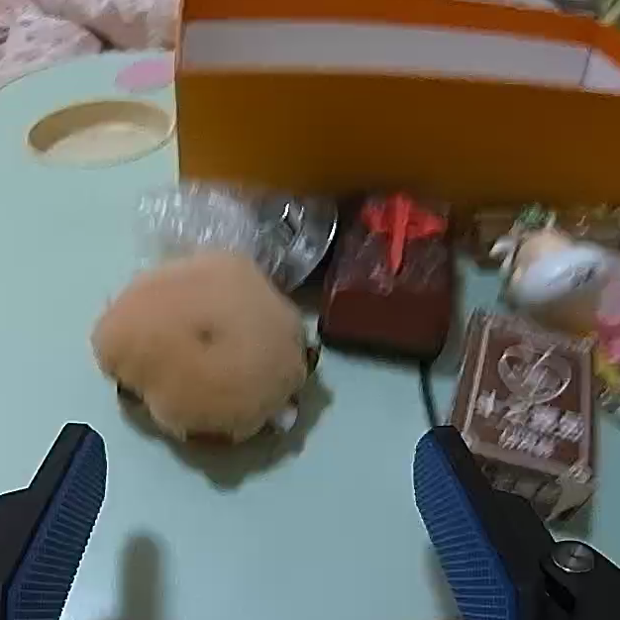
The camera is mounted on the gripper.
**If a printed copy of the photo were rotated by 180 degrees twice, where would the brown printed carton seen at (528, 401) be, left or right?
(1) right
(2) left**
1

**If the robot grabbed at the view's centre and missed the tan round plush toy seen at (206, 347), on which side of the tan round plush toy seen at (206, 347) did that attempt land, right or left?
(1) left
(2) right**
2

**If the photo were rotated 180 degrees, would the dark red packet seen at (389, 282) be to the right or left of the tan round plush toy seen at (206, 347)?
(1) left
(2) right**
1

